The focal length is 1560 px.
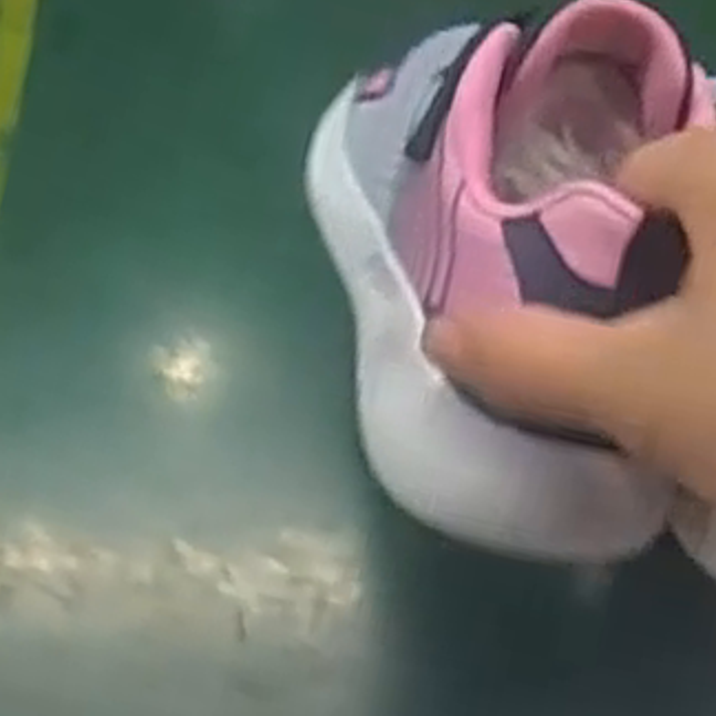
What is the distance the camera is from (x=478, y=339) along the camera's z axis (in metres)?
0.328

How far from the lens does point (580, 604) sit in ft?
1.684

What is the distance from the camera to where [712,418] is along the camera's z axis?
292 millimetres

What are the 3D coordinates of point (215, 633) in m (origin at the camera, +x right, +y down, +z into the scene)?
(-0.044, 0.084, 0.478)

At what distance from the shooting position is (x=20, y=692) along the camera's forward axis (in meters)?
0.465

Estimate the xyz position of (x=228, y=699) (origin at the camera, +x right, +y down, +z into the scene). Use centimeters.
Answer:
(-3.9, 10.2, 46.7)

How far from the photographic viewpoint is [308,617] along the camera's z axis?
477 mm

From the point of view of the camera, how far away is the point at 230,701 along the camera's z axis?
0.466m

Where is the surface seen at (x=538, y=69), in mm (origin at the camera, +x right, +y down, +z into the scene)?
(42, -68, 370)

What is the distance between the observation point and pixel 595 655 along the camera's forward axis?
50.8 centimetres

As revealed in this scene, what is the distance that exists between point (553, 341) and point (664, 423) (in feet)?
0.093

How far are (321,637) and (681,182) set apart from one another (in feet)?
0.705

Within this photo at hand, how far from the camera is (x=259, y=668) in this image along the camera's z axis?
1.545 ft

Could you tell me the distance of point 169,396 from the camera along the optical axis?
54.8cm
